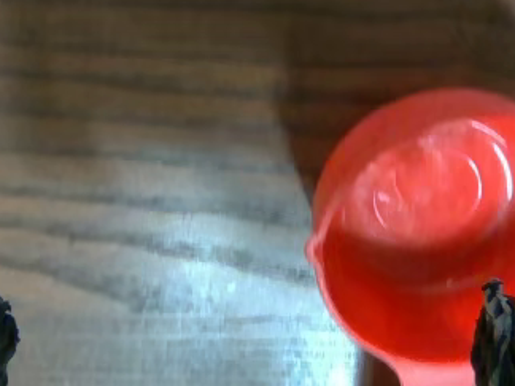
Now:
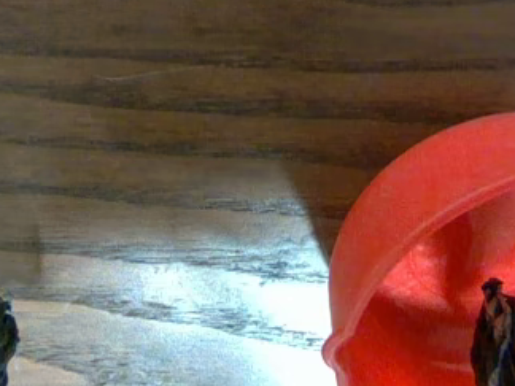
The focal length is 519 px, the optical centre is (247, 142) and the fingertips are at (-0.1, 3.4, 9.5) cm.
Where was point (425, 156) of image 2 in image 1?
[379, 125]
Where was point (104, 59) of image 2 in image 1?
[150, 58]
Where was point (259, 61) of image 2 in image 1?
[261, 59]
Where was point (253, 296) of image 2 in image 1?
[257, 239]
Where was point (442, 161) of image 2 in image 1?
[389, 126]
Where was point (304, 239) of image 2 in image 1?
[296, 193]
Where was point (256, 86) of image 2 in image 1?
[259, 78]
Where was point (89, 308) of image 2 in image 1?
[132, 248]
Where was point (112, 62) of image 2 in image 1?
[156, 60]
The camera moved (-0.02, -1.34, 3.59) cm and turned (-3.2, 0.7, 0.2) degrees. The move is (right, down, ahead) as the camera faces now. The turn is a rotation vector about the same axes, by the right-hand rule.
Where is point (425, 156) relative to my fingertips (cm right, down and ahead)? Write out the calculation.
Match in image 1: (379, 125)
Lens distortion: small
Corrected for the turn = (379, 125) rotated by (3.2, -0.7, -0.2) degrees = (373, 96)
Disparity in y = 96 − 156 = -60 px
Pixels from centre = 96 − 142 = -46 px
Depth = (focal length × move down − pixels from centre × move ahead) ÷ disparity = (519 × (-1.34) − (-46) × 3.59) ÷ (-60) = (-695.46 − (-165.14)) ÷ (-60) = -530.32 ÷ (-60) = 8.8 cm
Right of the camera = (x − centre x) × depth ÷ focal length = (425 − 247) × 8.8 ÷ 519 = 3.0 cm
Down from the camera = (y − centre y) × depth ÷ focal length = (156 − 142) × 8.8 ÷ 519 = 0.2 cm
Offset = (right, down, depth) − fingertips = (3.0, 0.2, 8.8) − (-0.1, 3.4, 9.5) = (3.1, -3.2, -0.7) cm
Between the fingers? no
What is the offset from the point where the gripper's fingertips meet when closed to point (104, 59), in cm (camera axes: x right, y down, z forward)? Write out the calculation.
Match in image 1: (150, 58)
Lens distortion: small
Corrected for the turn = (150, 58) rotated by (3.2, -0.7, -0.2) degrees = (142, 28)
Disparity in x = 142 − 104 = 38 px
Pixels from centre = 142 − 247 = -105 px
Depth = (focal length × move right − pixels from centre × move ahead) ÷ disparity = (519 × (-0.02) − (-105) × 3.59) ÷ 38 = (-10.38 − (-376.95)) ÷ 38 = 366.57 ÷ 38 = 9.6 cm
Right of the camera = (x − centre x) × depth ÷ focal length = (104 − 247) × 9.6 ÷ 519 = -2.6 cm
Down from the camera = (y − centre y) × depth ÷ focal length = (59 − 142) × 9.6 ÷ 519 = -1.5 cm
Offset = (right, down, depth) − fingertips = (-2.6, -1.5, 9.6) − (-0.1, 3.4, 9.5) = (-2.5, -4.9, 0.1) cm
Between the fingers? no
